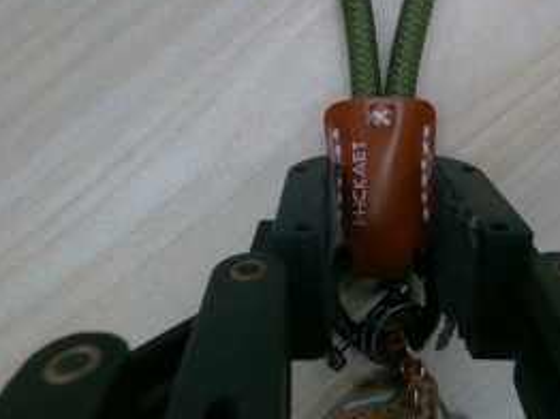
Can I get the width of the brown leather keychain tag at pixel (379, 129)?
Approximately 18 mm.
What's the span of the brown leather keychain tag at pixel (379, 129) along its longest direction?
Approximately 33 mm.
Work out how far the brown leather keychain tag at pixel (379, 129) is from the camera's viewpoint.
Approximately 86 mm.
